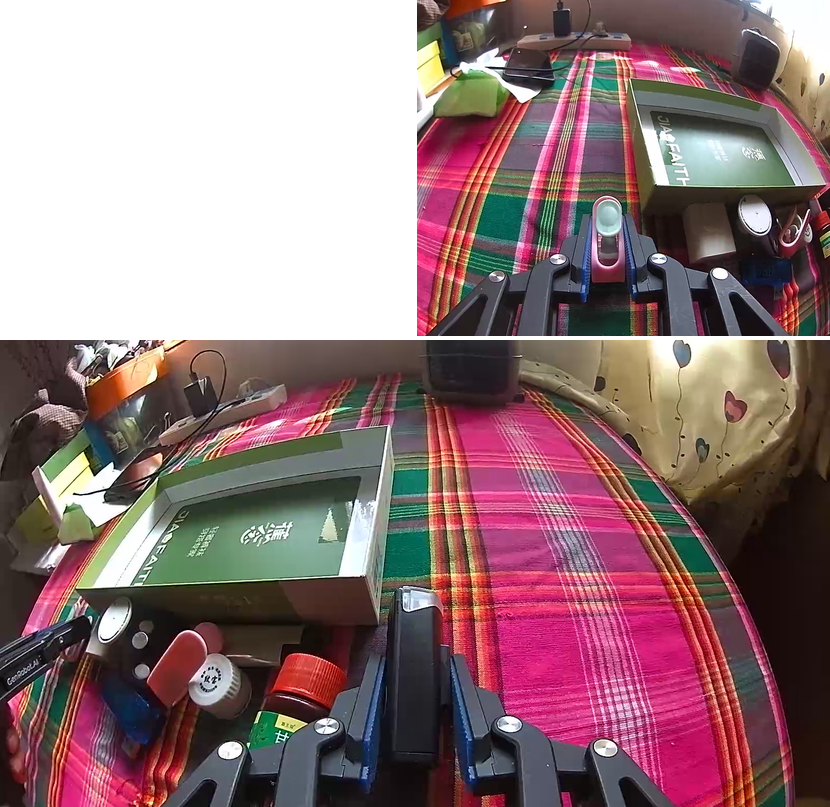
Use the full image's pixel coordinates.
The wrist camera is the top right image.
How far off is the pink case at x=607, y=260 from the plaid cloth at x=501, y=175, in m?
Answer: 0.118 metres
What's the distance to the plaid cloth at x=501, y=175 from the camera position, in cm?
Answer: 14.9 centimetres
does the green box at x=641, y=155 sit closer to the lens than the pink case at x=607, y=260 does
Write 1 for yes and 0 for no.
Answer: 0
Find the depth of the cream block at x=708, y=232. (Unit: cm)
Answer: 12.0 centimetres
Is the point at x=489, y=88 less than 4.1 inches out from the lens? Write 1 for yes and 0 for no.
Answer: 0
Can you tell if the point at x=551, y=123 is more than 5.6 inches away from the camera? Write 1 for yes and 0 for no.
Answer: 1
